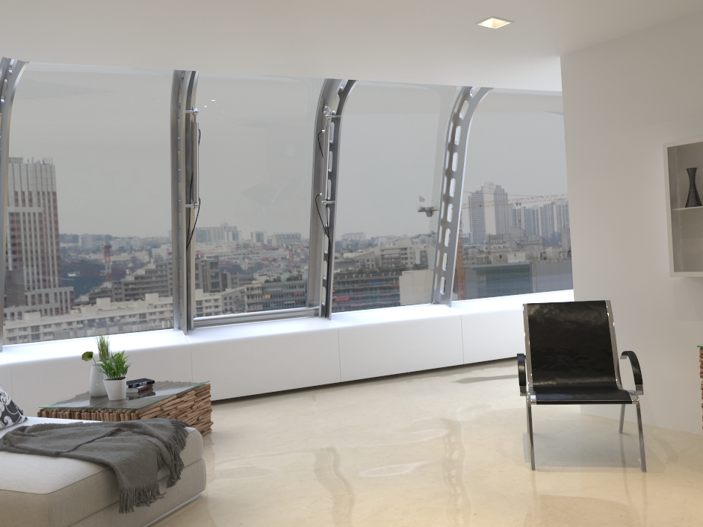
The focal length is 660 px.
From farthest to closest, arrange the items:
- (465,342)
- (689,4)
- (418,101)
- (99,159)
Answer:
1. (465,342)
2. (418,101)
3. (99,159)
4. (689,4)

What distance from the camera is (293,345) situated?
6.81 metres

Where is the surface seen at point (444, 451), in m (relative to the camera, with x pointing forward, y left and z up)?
(4.58, -0.64, -1.30)

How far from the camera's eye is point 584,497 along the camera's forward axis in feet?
11.9

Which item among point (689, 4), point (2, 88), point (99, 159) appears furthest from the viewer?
point (99, 159)

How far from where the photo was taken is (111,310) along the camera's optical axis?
653 cm

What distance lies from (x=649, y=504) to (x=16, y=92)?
561cm

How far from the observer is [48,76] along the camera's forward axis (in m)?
5.62

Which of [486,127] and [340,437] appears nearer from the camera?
[340,437]

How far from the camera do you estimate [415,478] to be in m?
4.08

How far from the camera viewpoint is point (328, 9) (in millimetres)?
4022

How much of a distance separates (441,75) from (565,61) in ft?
3.36

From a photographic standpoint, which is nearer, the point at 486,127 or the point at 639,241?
the point at 639,241

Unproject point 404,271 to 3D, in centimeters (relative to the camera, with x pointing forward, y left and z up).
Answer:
(779, -62, -9)

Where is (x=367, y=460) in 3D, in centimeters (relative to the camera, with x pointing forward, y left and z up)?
(450, -11, -134)

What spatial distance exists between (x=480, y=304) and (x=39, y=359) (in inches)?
190

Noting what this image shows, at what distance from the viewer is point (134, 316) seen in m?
6.64

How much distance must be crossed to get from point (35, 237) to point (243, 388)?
7.89 ft

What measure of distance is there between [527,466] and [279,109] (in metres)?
4.14

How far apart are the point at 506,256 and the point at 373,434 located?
3.93 meters

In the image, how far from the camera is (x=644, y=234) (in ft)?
16.0

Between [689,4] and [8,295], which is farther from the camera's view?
[8,295]

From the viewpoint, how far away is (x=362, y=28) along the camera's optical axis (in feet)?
14.5
